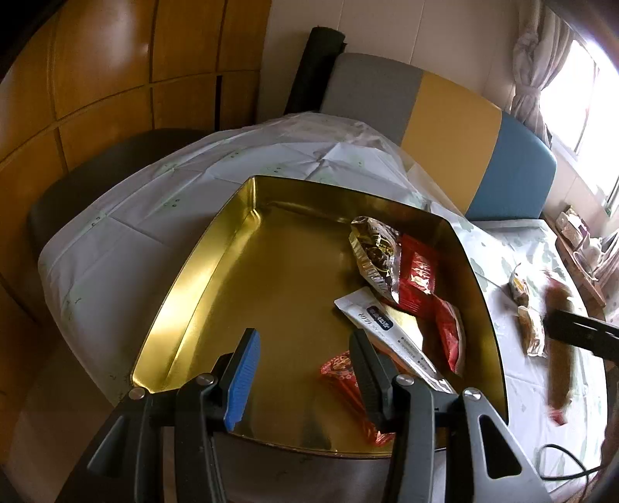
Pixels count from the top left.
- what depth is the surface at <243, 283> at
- 225 mm
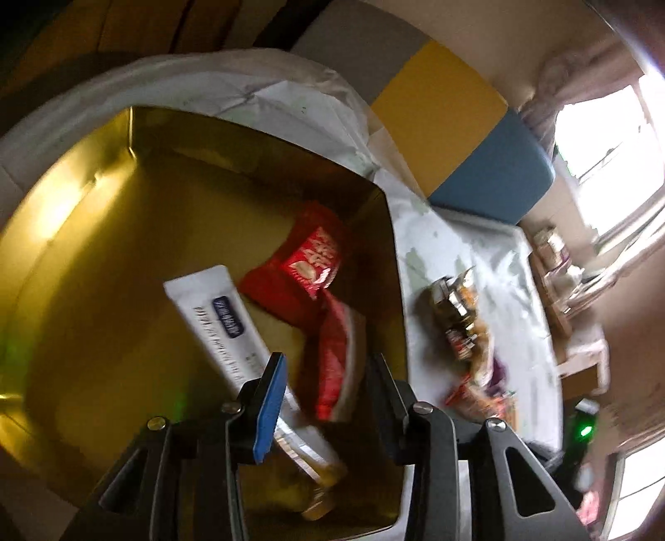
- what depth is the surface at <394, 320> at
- 164 mm
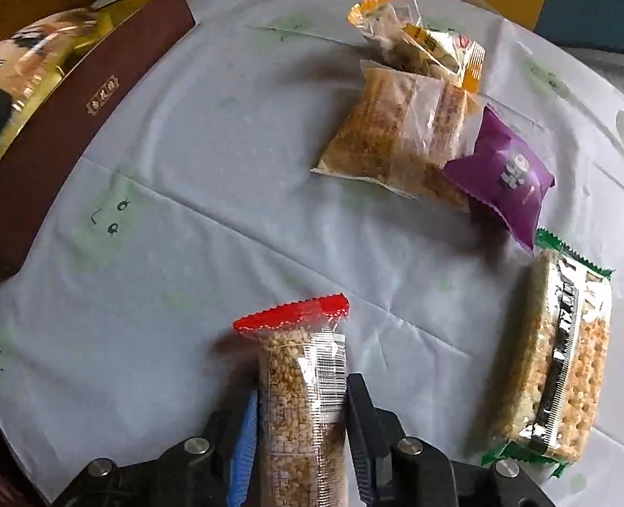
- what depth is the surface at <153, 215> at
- 153 mm
